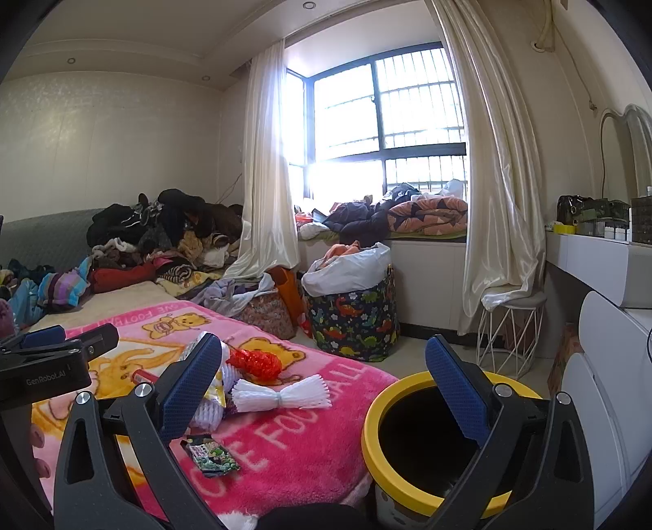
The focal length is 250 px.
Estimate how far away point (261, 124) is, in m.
1.774
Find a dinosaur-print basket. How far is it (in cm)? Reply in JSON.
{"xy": [356, 324], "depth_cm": 126.3}
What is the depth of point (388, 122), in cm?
210.4
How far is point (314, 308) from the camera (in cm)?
139.4
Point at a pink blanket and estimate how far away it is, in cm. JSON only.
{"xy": [295, 457], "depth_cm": 23.7}
